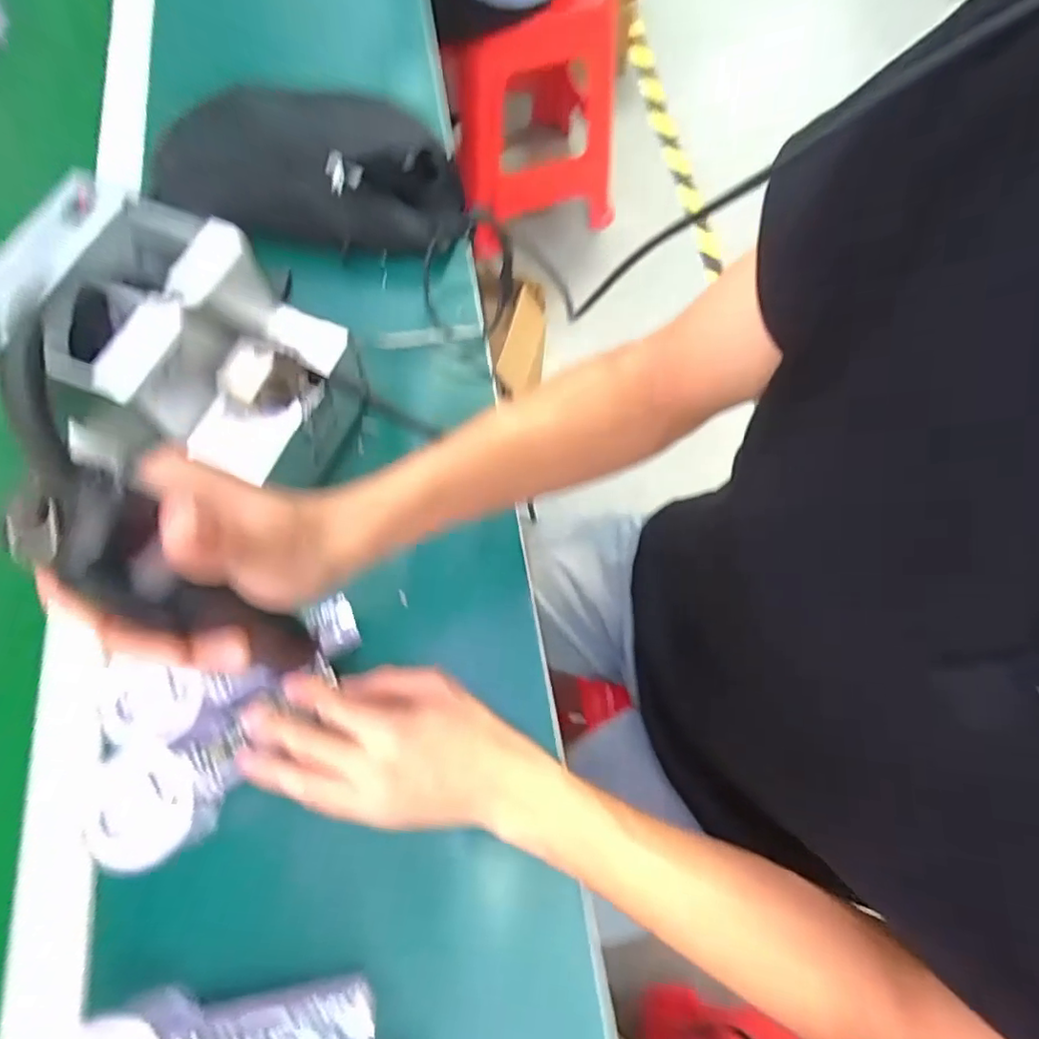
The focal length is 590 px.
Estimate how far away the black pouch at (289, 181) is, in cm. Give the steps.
Edges: (154, 153), (462, 187)
Physical span ≈ 27.0 cm
Span in pixels = √((462 − 154)² + (187 − 153)²) = 310 px
Distance = focal length × physical span / span in pixels = 590 × 27.0 / 310 = 51.4 cm
